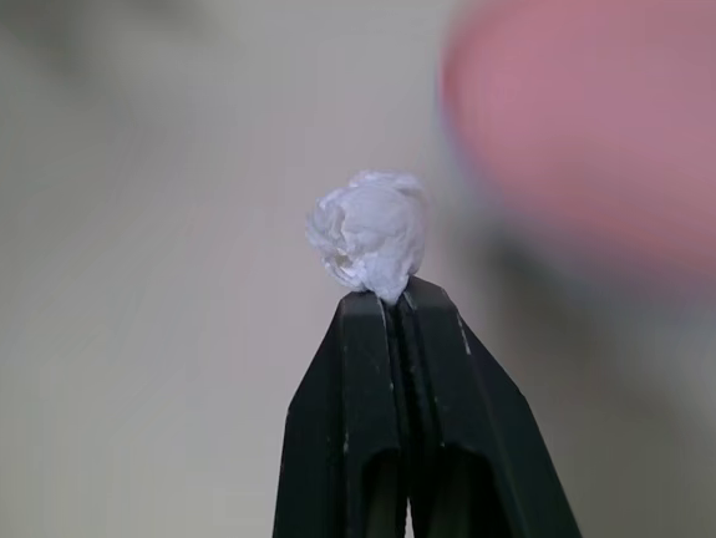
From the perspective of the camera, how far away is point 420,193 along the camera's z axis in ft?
0.332

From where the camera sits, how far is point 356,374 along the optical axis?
0.067m

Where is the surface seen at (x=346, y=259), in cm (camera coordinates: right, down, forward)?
(-0.2, -0.2, 9.3)

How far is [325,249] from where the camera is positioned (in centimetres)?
9.5

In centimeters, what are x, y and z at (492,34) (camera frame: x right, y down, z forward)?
(6.2, -10.8, 22.5)

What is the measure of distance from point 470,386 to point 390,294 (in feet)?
0.083

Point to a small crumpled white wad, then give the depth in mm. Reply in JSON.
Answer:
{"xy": [370, 231], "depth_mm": 92}

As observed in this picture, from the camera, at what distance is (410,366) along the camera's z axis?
71 millimetres

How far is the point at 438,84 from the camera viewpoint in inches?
8.59

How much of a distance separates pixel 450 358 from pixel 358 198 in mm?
39

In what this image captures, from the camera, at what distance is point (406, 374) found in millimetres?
72

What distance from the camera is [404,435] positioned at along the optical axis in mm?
66

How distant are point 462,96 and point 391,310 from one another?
0.493 feet

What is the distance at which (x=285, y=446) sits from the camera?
61 millimetres

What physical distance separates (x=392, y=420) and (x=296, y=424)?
0.012 meters
